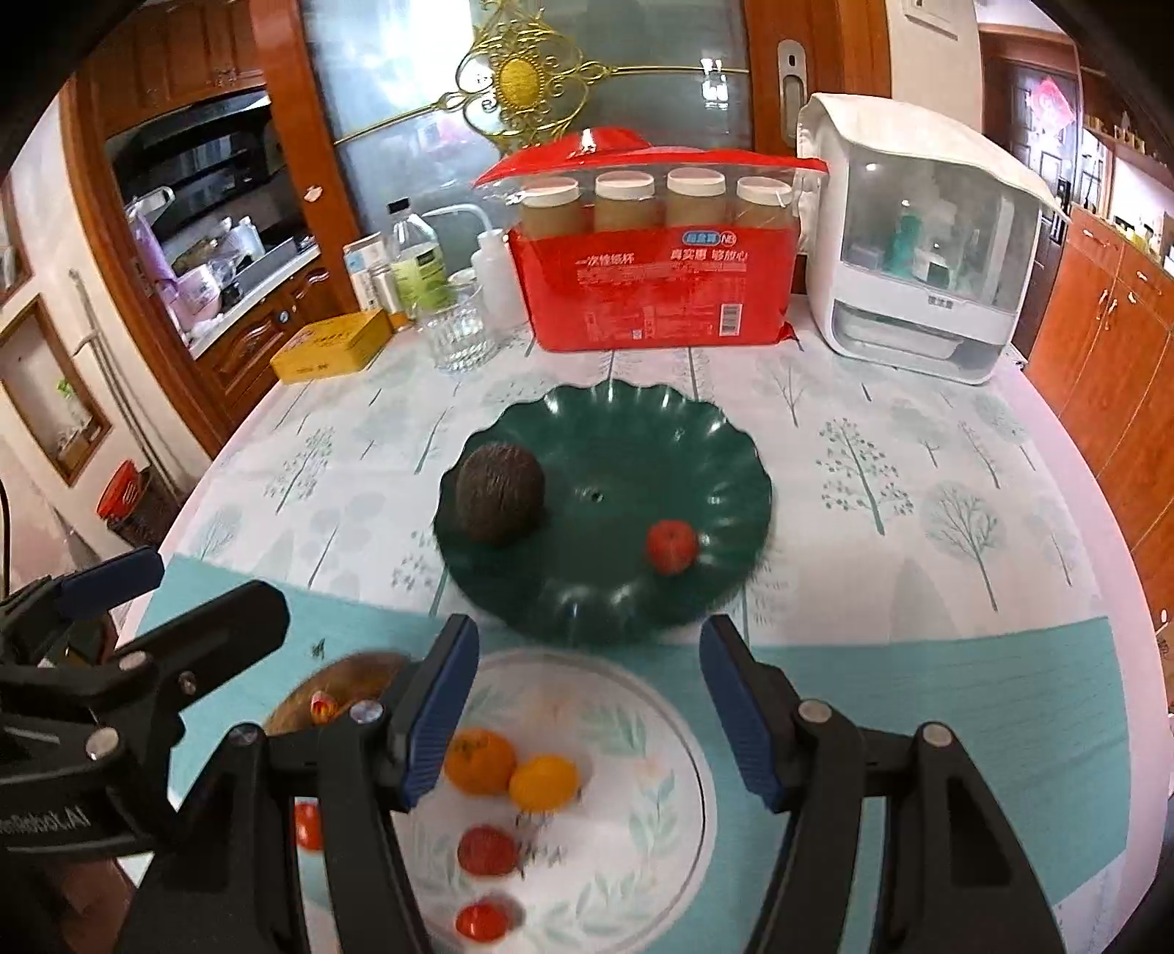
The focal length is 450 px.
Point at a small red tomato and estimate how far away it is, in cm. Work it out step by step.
Position in the image: (670, 545)
Edge pixels: (672, 520), (672, 574)
Span in pixels = 574 - 520 = 54 px
Physical span: about 3.4 cm
Distance = focal length * physical span / span in pixels = 450 * 3.4 / 54 = 28.3 cm
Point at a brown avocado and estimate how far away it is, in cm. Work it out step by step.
Position in the image: (500, 494)
Edge pixels: (494, 443), (501, 547)
Span in pixels = sqrt((501 - 494)^2 + (547 - 443)^2) = 104 px
Physical span: about 7.2 cm
Distance = focal length * physical span / span in pixels = 450 * 7.2 / 104 = 31.2 cm
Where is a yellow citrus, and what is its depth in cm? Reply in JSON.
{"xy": [544, 782], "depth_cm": 19.3}
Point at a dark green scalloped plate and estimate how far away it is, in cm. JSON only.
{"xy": [661, 441], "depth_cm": 36.0}
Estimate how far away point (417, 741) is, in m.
0.071
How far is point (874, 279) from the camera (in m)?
0.332
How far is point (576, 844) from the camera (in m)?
0.191
